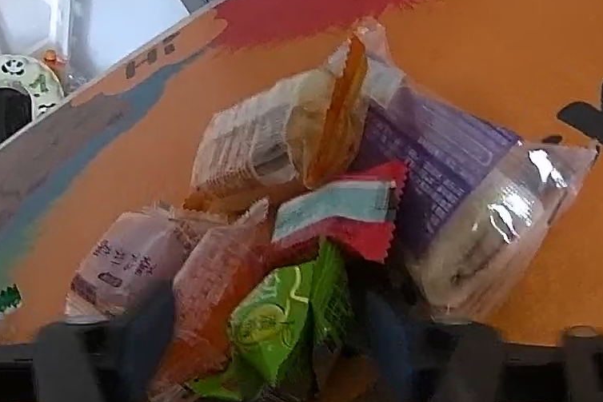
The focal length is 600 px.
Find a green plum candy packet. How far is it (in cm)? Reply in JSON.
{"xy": [288, 329], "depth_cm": 14.1}
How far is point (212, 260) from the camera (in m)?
0.190
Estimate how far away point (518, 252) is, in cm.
14.1
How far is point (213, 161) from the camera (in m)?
0.224
